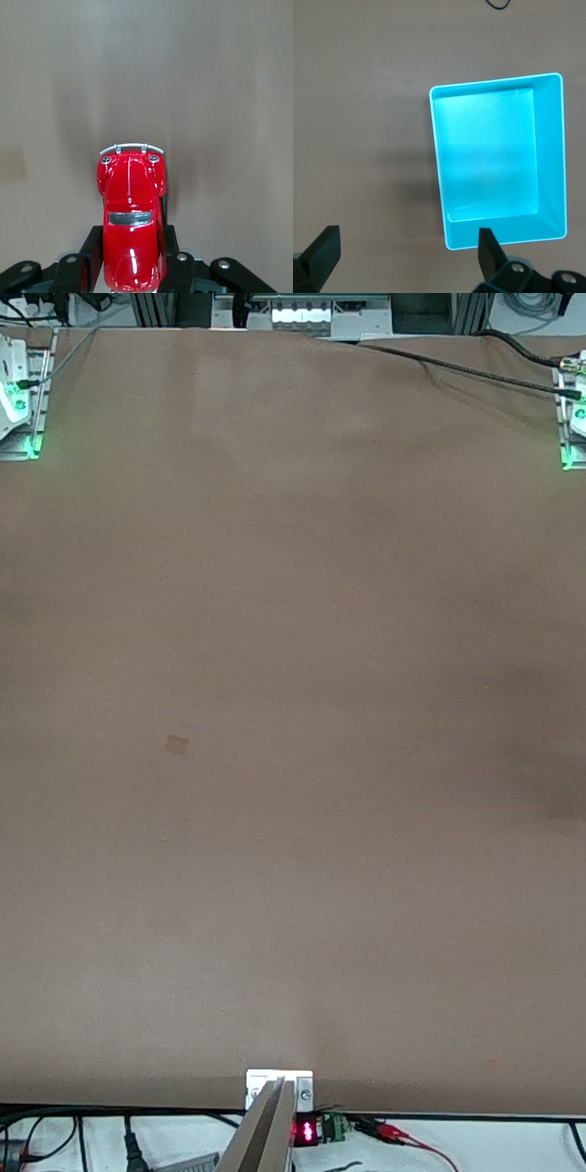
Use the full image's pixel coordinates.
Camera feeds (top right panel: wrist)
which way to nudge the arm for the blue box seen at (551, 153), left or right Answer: Right.
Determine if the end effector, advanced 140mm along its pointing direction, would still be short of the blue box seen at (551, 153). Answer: Yes.
